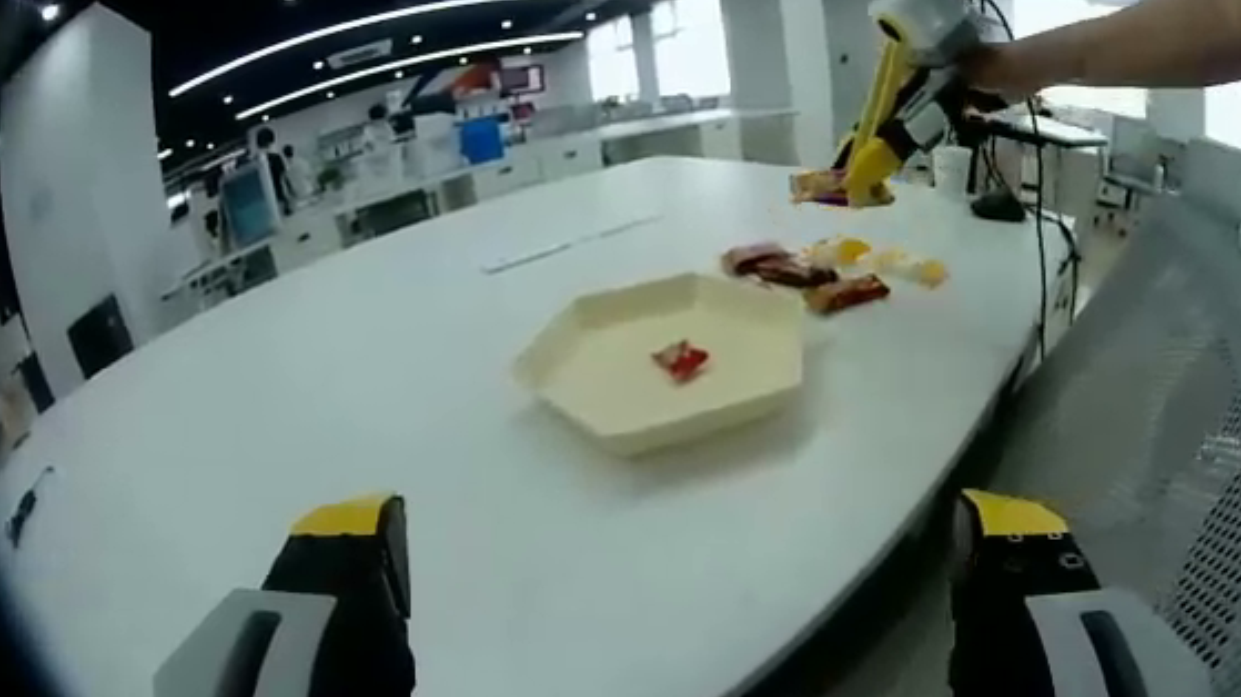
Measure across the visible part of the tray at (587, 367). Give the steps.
Actual size: about 20.5 cm
Edges: (532, 391), (800, 335)
Size in the image = sqrt((800 - 532)^2 + (391 - 335)^2) = 274 px
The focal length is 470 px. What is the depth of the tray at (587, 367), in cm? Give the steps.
Distance = focal length * actual size / size in the image = 470 * 20.5 / 274 = 35.2 cm
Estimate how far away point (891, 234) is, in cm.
57.5
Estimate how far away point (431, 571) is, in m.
0.192
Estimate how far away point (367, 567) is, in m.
0.063
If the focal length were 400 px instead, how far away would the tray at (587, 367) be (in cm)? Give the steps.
Distance = focal length * actual size / size in the image = 400 * 20.5 / 274 = 29.9 cm
